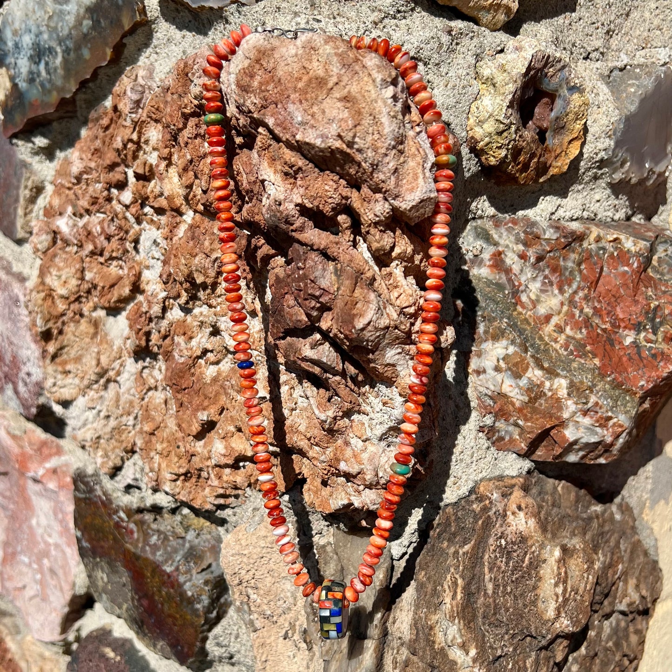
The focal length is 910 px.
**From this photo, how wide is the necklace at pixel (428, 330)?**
3.1 in.

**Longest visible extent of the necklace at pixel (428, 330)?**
9.3 in.

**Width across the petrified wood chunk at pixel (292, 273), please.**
6.8 in.

